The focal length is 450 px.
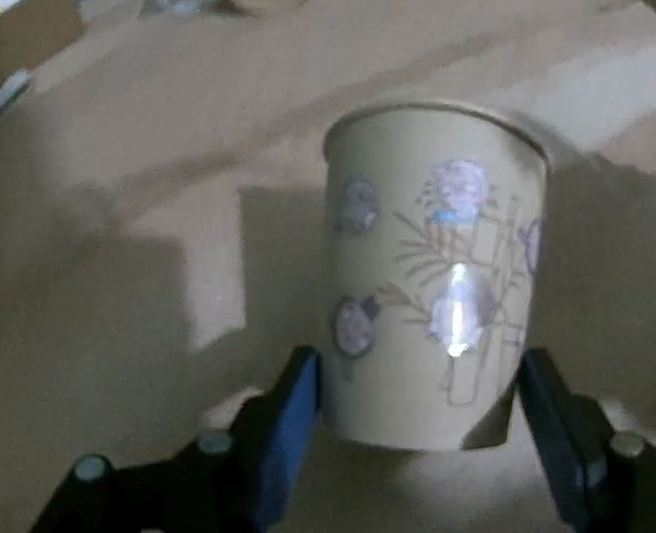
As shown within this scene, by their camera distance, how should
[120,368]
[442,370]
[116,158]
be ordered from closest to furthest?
[442,370]
[120,368]
[116,158]

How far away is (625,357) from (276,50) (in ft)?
0.87

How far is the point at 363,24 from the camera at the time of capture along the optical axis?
0.27 meters

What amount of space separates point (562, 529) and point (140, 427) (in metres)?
0.17

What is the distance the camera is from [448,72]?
23.9 centimetres

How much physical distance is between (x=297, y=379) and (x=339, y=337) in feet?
0.05

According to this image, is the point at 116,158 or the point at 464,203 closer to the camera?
the point at 464,203

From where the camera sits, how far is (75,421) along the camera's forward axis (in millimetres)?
168

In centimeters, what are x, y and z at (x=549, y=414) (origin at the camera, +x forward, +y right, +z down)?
(8.3, 4.6, 3.3)

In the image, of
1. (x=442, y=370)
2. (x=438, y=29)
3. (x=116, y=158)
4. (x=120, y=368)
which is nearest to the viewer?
(x=442, y=370)

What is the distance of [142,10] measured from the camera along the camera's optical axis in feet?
1.05

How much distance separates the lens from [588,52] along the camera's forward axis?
0.24m

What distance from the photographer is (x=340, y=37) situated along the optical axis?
265 mm

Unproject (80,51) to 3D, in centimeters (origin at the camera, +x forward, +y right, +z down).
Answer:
(30.3, -22.0, -17.3)

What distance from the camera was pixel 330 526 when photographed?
0.14 metres

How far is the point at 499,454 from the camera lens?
5.75 inches

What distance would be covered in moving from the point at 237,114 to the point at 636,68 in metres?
0.27

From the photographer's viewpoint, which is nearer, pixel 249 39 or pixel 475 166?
pixel 475 166

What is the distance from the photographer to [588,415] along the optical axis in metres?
0.08

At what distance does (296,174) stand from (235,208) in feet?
0.11

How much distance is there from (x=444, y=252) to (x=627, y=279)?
131mm

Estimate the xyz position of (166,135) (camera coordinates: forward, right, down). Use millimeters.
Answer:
(239, -96, -73)
